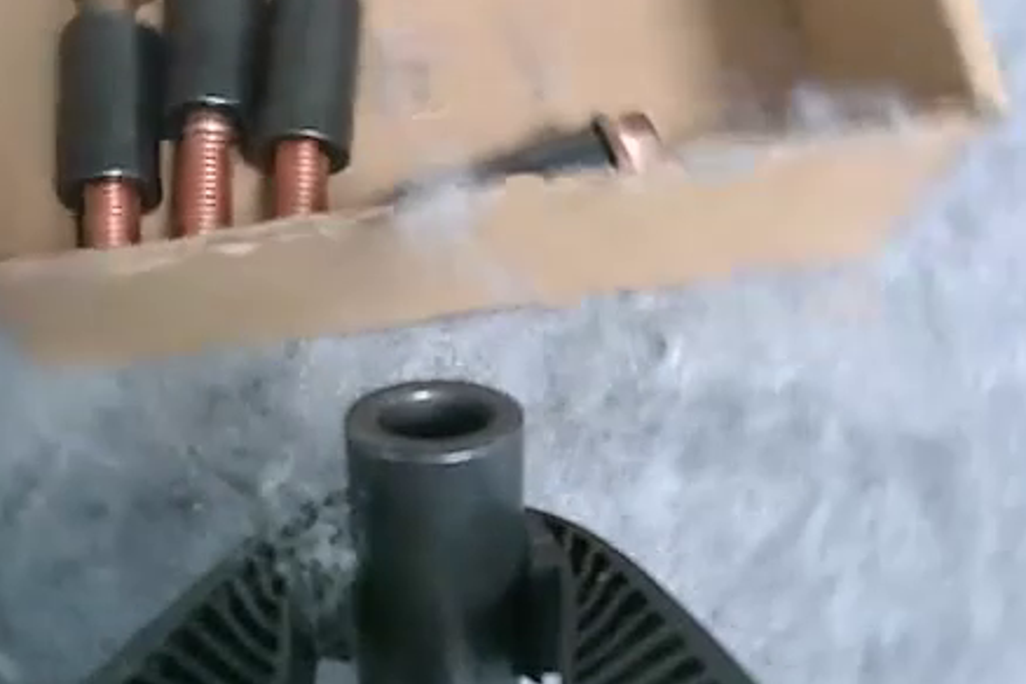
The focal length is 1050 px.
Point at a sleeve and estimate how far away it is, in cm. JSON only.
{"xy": [434, 472], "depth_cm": 10.1}
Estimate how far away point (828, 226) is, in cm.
17.9
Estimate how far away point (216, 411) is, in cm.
18.9
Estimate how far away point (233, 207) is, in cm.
20.1
